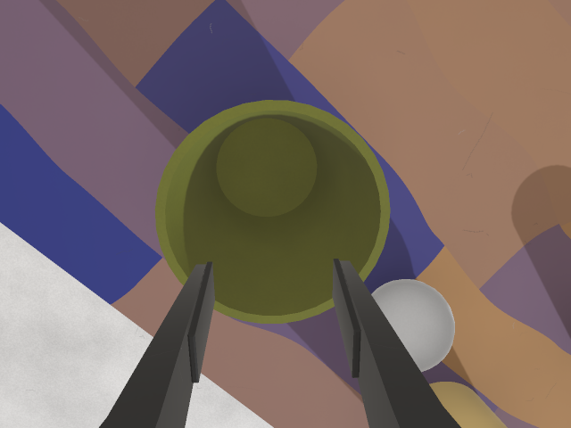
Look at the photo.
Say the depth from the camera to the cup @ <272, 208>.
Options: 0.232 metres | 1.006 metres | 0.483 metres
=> 0.232 metres
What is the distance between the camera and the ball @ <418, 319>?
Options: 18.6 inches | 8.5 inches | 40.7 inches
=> 8.5 inches
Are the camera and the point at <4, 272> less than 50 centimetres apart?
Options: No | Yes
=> Yes
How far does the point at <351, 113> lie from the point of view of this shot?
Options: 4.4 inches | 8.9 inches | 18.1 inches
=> 8.9 inches
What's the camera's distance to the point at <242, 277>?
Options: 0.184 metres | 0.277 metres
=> 0.184 metres
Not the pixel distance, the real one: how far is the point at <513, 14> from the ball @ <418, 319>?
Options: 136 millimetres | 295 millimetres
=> 136 millimetres
